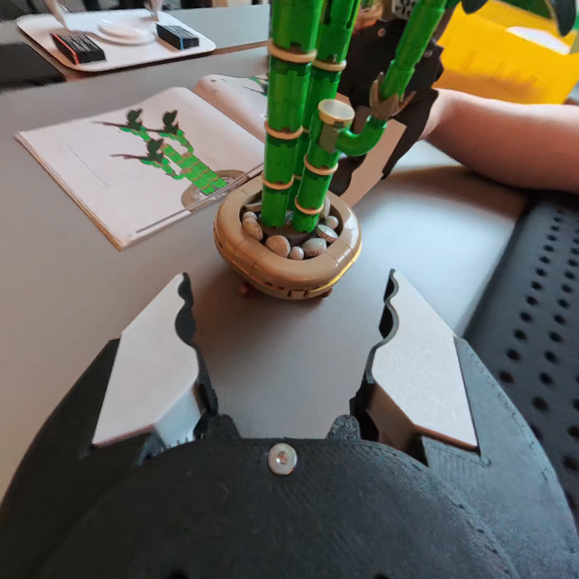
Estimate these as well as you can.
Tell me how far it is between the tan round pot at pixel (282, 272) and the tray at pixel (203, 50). 456 millimeters
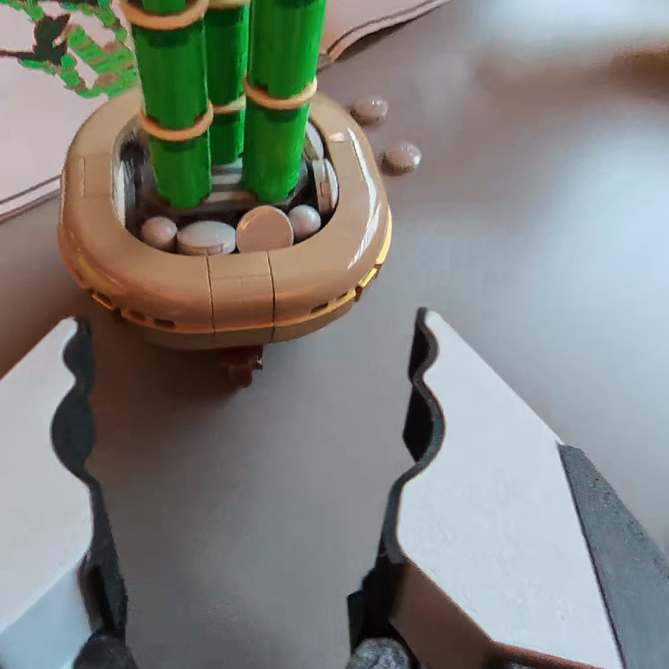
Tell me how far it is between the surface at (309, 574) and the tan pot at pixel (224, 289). 86 millimeters
